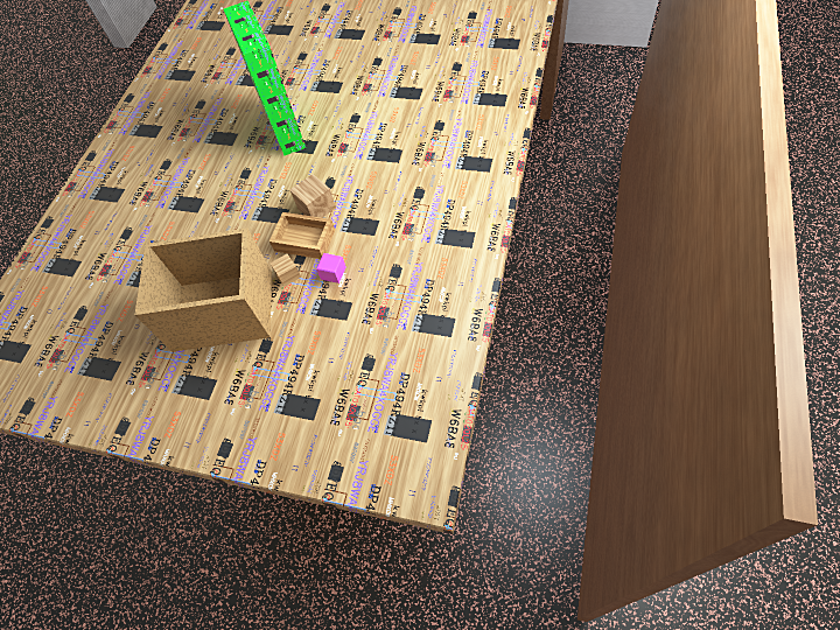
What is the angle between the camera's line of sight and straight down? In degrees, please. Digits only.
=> 30
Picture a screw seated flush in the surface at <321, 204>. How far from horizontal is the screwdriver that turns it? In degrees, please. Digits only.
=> 0
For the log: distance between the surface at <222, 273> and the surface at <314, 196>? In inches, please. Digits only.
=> 7.7
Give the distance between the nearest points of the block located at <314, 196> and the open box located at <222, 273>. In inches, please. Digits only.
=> 4.5
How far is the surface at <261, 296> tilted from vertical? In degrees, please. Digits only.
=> 0
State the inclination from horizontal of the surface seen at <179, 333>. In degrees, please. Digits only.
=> 90
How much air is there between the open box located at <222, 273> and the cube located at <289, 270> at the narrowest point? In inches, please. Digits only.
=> 0.3
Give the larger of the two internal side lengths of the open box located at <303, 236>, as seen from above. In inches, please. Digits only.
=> 3.0
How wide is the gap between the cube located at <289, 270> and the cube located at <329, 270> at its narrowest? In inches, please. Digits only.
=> 1.3
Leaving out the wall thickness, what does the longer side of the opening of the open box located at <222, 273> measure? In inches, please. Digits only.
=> 5.5
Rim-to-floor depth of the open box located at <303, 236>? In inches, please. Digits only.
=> 0.8
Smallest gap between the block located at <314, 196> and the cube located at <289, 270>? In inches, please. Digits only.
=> 3.5
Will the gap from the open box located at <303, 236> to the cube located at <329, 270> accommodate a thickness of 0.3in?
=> yep
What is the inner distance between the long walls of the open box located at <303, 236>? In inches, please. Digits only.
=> 1.9
